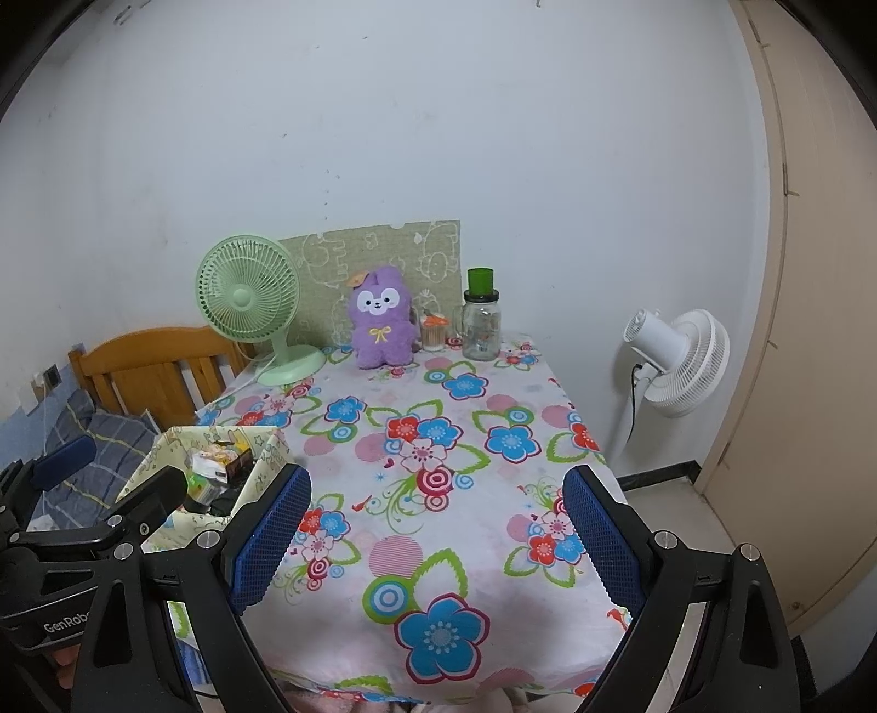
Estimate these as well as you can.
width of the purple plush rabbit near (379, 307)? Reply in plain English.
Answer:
The real-world width of the purple plush rabbit near (379, 307) is close to 0.125 m.
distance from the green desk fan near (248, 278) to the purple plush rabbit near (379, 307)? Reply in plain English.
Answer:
The distance separating the green desk fan near (248, 278) and the purple plush rabbit near (379, 307) is roughly 0.276 m.
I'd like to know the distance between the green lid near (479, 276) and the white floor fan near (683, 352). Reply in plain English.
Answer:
A straight line from the green lid near (479, 276) to the white floor fan near (683, 352) would be 0.522 m long.
